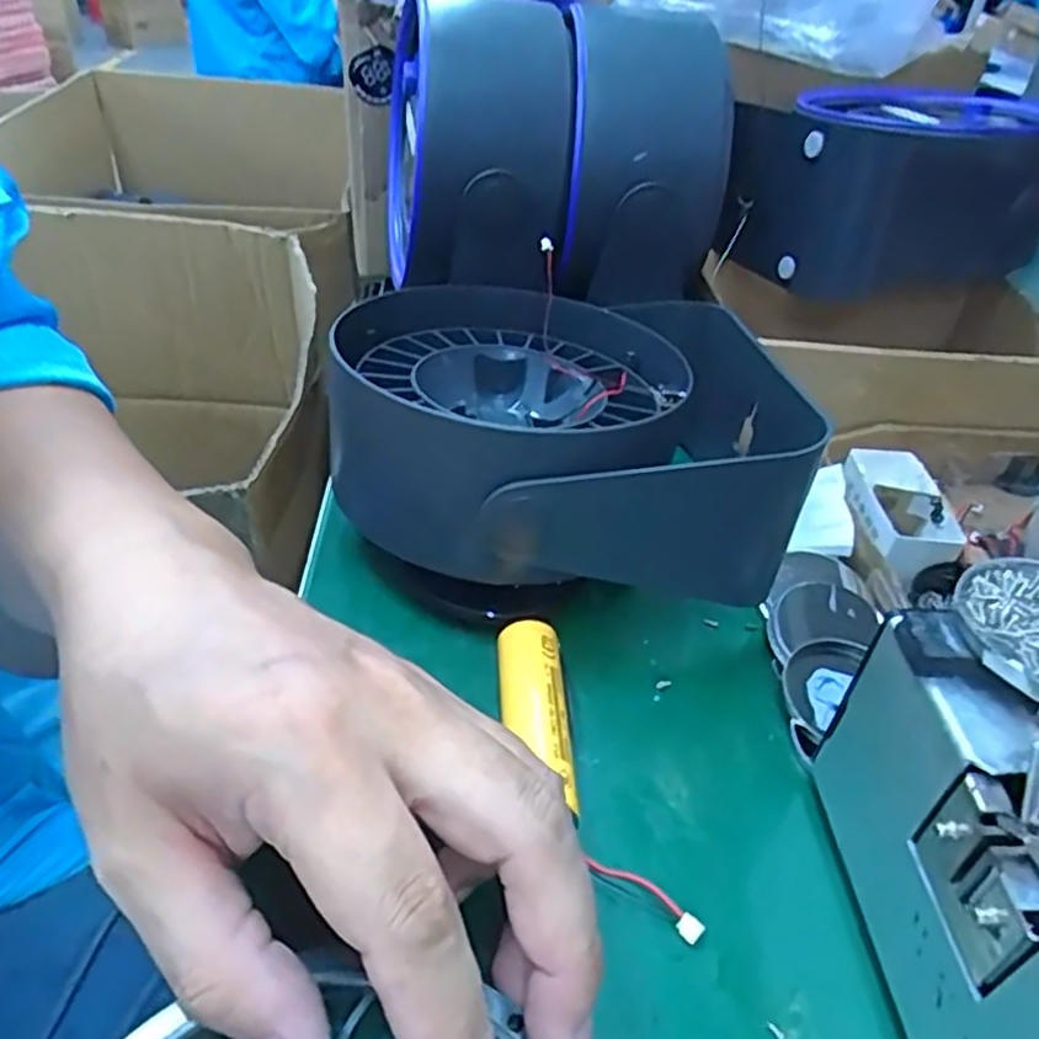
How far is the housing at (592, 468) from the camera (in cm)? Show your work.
Endpoints: (326, 391), (829, 434)
True size ≈ 22.1 cm
Size in the image = sqrt((829 - 326)^2 + (434 - 391)^2) = 505 px
Focal length ≈ 790 px
Depth = focal length * true size / size in the image = 790 * 22.1 / 505 = 34.6 cm
